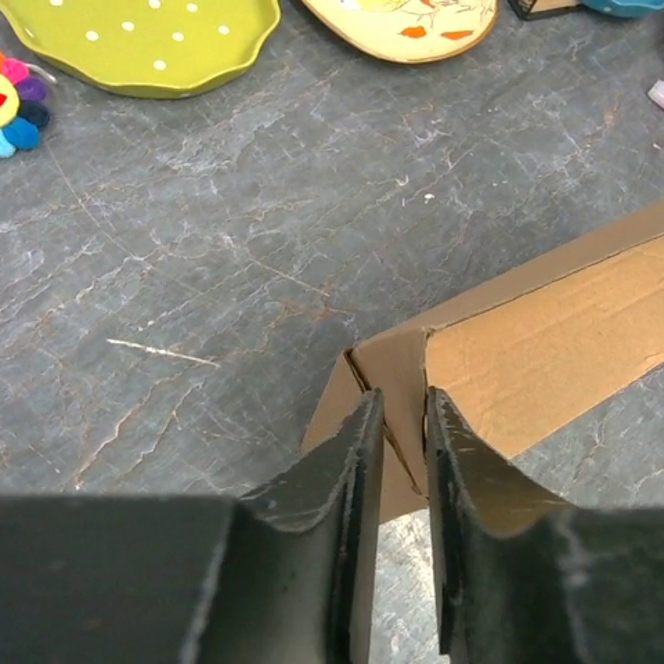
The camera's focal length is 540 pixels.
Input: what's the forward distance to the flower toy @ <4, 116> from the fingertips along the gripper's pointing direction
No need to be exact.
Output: 24 cm
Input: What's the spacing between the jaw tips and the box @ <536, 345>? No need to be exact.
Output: 8 cm
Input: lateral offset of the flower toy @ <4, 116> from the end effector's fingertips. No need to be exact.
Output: left 25 cm
